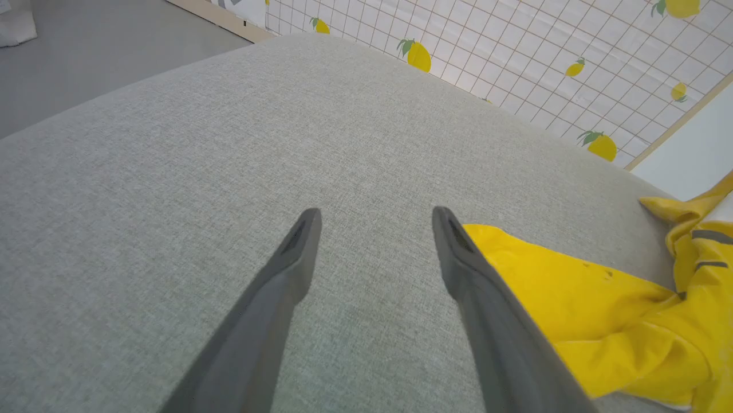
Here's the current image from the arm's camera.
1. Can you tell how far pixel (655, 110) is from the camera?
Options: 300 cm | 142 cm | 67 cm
67 cm
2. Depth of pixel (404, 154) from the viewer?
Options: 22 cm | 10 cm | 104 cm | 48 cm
22 cm
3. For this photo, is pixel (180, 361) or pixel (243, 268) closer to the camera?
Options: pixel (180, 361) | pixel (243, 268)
pixel (180, 361)
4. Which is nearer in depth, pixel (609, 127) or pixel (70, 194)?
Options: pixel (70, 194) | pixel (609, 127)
pixel (70, 194)
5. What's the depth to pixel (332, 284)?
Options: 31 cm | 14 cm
14 cm
